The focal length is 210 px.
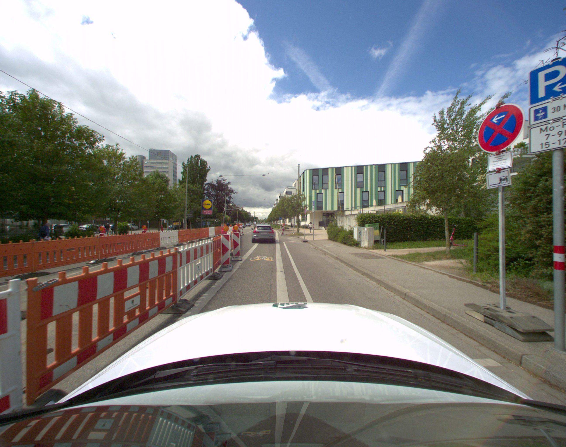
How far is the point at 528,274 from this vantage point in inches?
170

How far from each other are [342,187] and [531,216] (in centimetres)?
3490

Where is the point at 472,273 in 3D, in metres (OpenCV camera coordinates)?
(4.80, 1.31, 5.47)

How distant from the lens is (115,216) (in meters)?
18.5

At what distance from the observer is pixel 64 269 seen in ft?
25.7

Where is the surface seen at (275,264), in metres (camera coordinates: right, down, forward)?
(-0.44, 1.60, 8.14)

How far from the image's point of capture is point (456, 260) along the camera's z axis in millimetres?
7719

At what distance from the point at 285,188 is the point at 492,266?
71.9 metres

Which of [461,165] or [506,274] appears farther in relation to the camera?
[461,165]

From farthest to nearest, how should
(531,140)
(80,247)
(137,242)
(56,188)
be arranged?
(56,188) > (137,242) > (80,247) > (531,140)

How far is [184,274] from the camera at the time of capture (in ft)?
13.5

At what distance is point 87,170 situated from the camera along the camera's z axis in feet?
48.6

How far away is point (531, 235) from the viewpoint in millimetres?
4087

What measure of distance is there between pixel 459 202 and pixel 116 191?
884 inches

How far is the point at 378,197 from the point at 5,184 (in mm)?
39688

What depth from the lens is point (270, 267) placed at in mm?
7482

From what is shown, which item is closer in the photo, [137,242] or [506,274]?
[506,274]

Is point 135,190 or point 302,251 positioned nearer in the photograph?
point 302,251

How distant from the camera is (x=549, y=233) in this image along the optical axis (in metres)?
3.81

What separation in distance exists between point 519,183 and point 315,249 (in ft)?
30.7

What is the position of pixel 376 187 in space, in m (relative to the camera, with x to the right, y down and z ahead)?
(15.36, -5.83, 36.35)

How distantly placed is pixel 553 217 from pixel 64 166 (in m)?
21.5

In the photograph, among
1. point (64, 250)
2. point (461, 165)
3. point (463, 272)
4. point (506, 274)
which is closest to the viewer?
point (506, 274)
